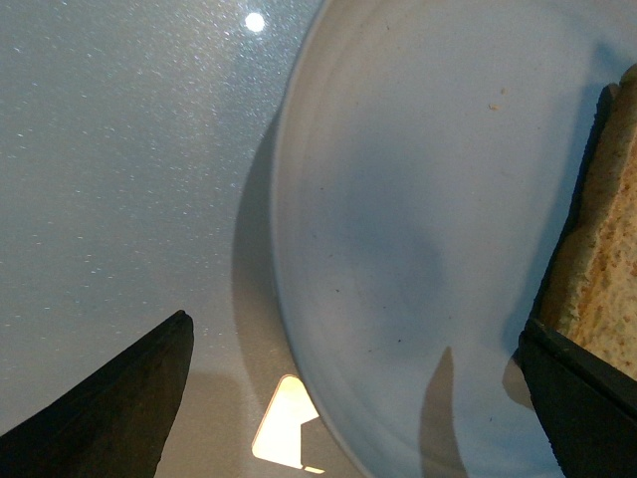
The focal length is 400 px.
Q: Is the bread at (597, 278) found on the right side of the jaws from the camera's view?
Options: No | Yes
A: Yes
Q: Is my end effector aligned on the plate at (399, 199) inside 0.05 metres?
Options: Yes | No
A: Yes
